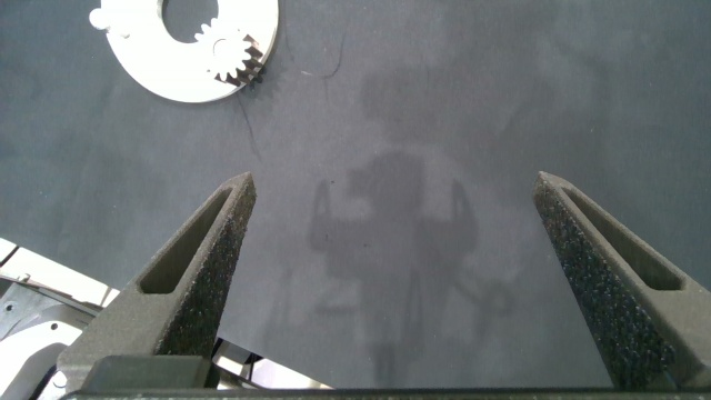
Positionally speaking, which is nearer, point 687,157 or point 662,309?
point 662,309

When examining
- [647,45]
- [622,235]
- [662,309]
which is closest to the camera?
[662,309]

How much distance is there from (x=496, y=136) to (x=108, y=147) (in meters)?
0.314

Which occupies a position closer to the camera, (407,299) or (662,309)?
(662,309)

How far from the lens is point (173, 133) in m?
0.293

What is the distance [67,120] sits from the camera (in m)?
0.298

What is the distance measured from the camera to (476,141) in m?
0.276

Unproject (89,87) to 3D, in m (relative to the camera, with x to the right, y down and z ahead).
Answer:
(-0.222, -0.093, 0.293)

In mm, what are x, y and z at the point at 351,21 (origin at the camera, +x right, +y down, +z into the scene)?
(-7, -135, 272)

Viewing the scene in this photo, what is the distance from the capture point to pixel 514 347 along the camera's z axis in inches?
11.62

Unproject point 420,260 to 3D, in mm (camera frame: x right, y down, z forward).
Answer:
(48, 48, 291)

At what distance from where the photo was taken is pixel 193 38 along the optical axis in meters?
0.281

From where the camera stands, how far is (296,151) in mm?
287

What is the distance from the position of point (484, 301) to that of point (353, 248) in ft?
0.377

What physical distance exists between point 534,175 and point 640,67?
106 mm

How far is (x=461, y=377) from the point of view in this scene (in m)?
0.302

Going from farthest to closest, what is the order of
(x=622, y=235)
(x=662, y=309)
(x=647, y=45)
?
(x=647, y=45) > (x=622, y=235) > (x=662, y=309)

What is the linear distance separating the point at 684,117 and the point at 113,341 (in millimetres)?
357

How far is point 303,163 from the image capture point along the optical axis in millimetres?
288

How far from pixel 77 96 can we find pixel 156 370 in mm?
327

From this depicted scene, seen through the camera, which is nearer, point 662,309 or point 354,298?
point 662,309

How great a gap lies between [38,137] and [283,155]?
211mm

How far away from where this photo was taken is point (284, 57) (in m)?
0.279
